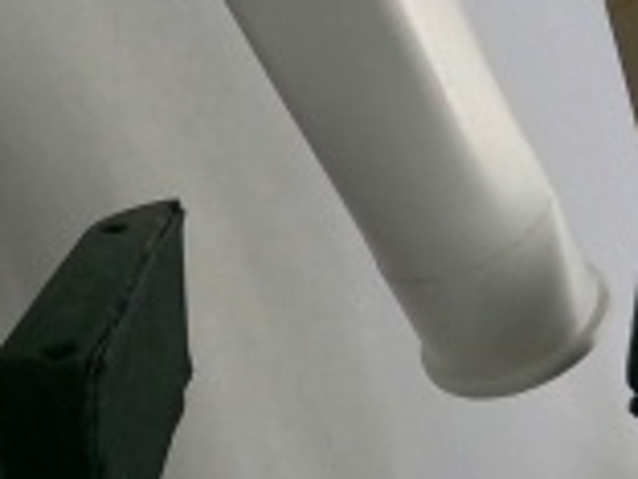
Give the depth of pixel (296, 325) relative to the camera. [cm]
=> 17.0 cm.
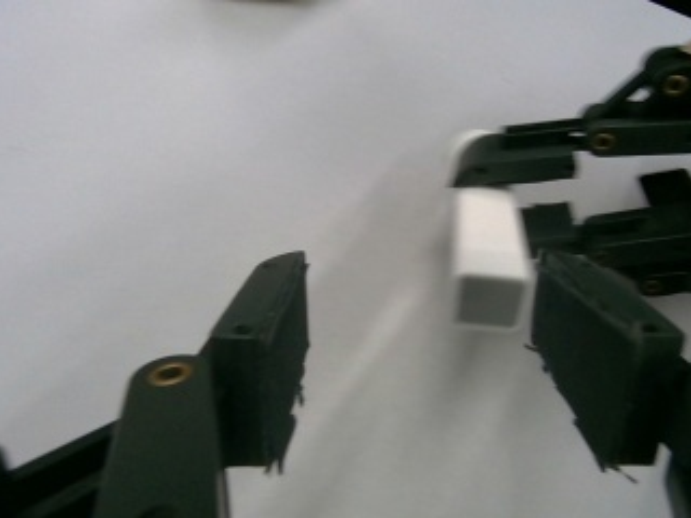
Give the depth of pixel (217, 199) relative to the camera. [cm]
=> 21.5 cm.
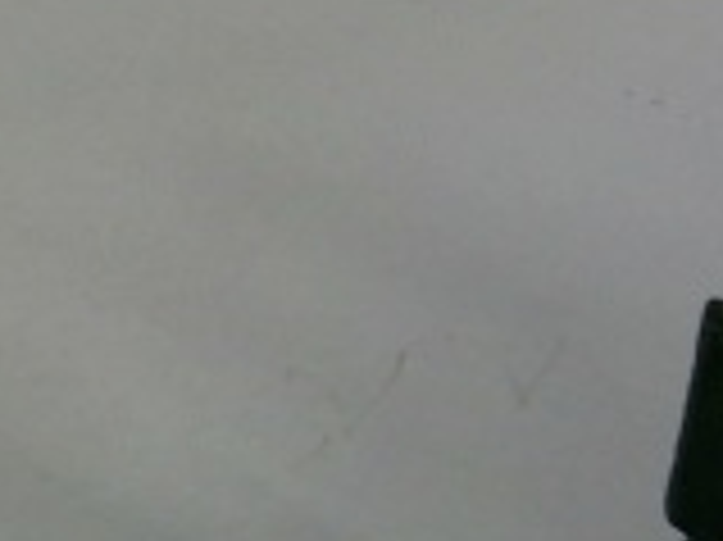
Give the depth of pixel (456, 115) relative to the camera. [cm]
=> 19.4 cm.
